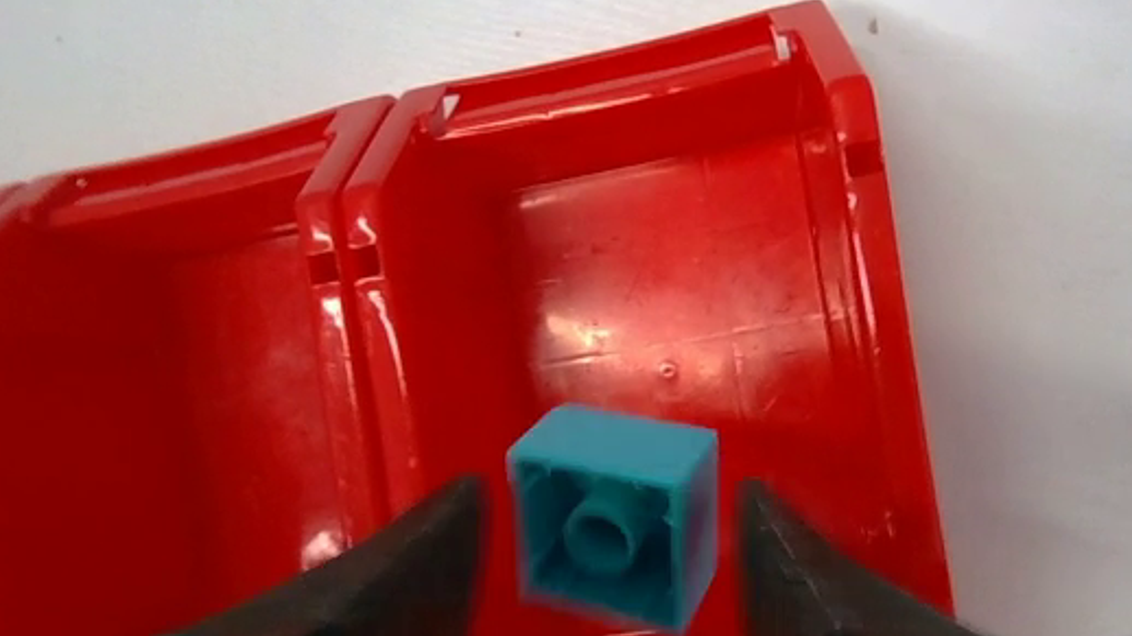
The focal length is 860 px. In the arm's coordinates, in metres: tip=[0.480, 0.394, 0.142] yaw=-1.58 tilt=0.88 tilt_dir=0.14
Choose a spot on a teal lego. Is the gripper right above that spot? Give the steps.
Teal lego: pixel (615, 516)
Going straight down, the gripper lands at: (607, 495)
Offset right in the image ≈ 0.001 m
Offset up in the image ≈ -0.004 m
Image right, in the arm's axes = (cos(yaw), sin(yaw)) = (cos(-1.58), sin(-1.58)) = (-0.009, -1.000)
Image up, in the arm's axes = (-sin(yaw), cos(yaw)) = (1.000, -0.009)
Move = offset right · image right + offset up · image up = 0.001 · (-0.009, -1.000) + (-0.004) · (1.000, -0.009) = (-0.004, -0.001) m
New position = tip + move = (0.480, 0.394) + (-0.004, -0.001) = (0.476, 0.393) m
Distance to move = √((-0.004)² + (-0.001)²) = 0.004 m
Lined up (within 0.02 m)? 0.004 < 0.02, so yes
